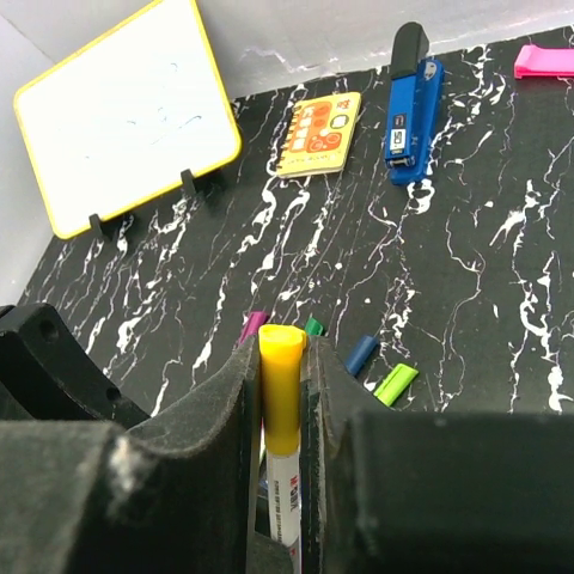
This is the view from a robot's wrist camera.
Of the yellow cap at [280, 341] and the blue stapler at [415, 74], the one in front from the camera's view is the yellow cap.
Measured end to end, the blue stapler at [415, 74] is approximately 14.6 cm.
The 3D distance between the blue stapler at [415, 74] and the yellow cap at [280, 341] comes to 37.5 cm.
